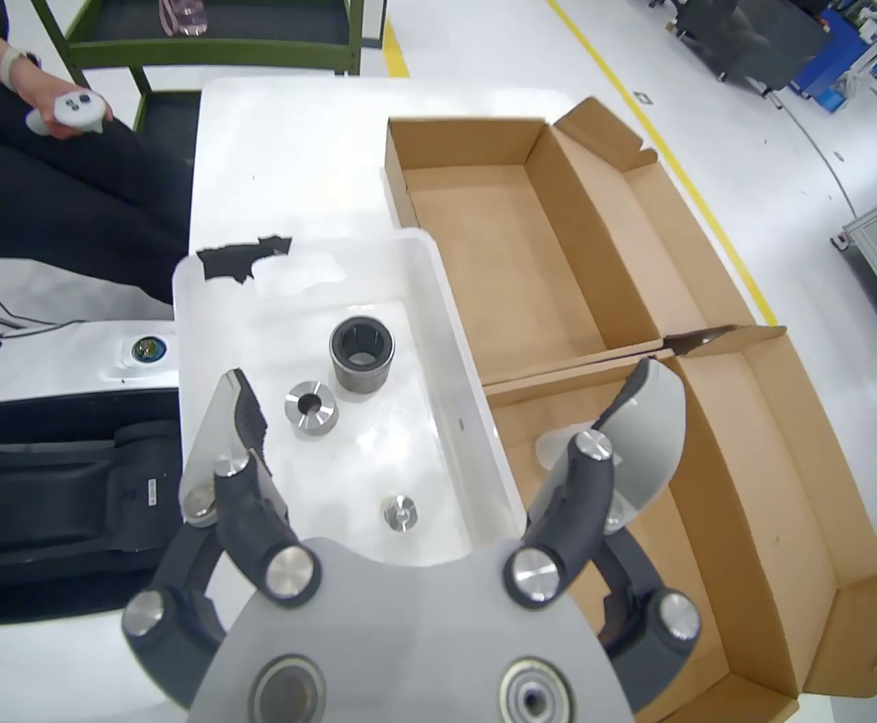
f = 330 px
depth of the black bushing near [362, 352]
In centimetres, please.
29.9

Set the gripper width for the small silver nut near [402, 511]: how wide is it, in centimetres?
2.5

